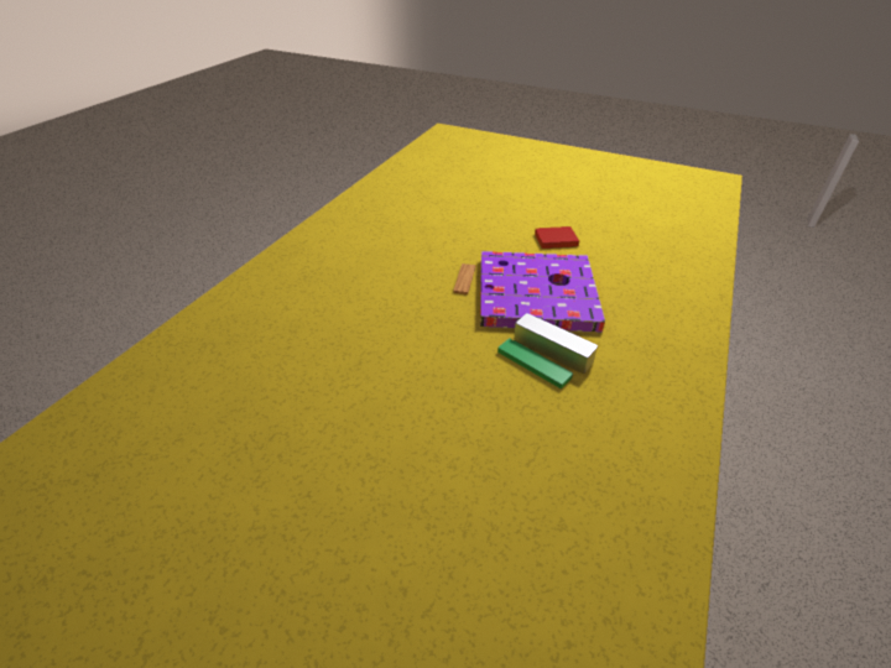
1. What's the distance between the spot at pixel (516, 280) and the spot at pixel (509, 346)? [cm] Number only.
17
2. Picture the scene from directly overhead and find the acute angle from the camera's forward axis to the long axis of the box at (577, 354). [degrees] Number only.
52
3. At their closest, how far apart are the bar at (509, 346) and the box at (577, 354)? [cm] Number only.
1
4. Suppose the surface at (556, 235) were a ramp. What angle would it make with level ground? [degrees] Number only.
1
